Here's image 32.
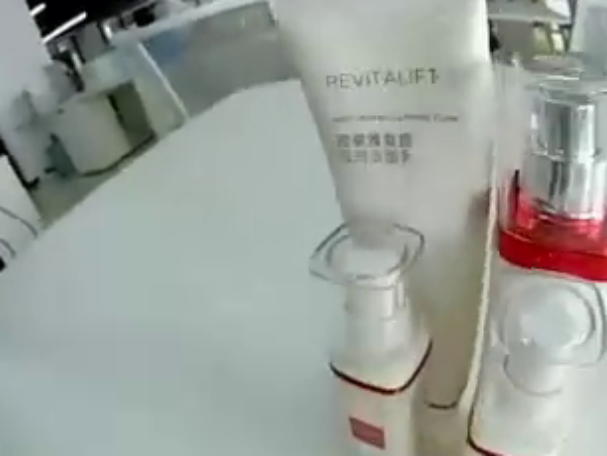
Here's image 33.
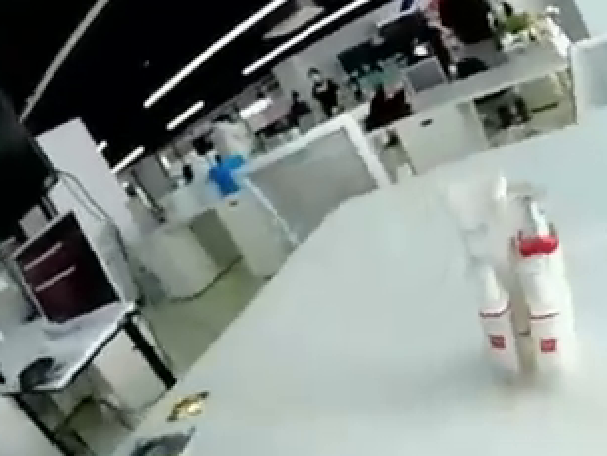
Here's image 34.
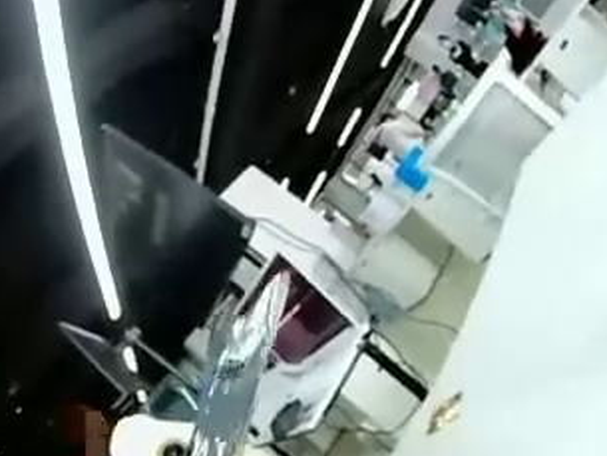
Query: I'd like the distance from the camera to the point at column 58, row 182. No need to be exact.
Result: 2498 millimetres
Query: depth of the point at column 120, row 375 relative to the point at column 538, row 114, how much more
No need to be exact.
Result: 237 millimetres
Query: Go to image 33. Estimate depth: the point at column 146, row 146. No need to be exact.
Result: 5665 millimetres
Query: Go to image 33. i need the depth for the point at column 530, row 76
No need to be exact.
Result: 2074 millimetres
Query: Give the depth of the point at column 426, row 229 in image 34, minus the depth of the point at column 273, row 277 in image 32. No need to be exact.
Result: 3685 millimetres
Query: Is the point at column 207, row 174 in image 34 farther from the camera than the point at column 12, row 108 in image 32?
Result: Yes
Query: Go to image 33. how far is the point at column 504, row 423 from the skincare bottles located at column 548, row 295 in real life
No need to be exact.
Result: 114 millimetres
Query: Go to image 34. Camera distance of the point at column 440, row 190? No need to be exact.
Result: 2973 millimetres
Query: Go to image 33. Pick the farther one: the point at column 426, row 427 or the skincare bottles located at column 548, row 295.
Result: The point at column 426, row 427
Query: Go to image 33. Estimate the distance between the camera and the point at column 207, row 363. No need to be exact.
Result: 695 millimetres
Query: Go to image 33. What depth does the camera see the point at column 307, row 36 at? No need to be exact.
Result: 5473 millimetres
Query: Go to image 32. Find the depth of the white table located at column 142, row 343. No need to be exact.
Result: 278 millimetres
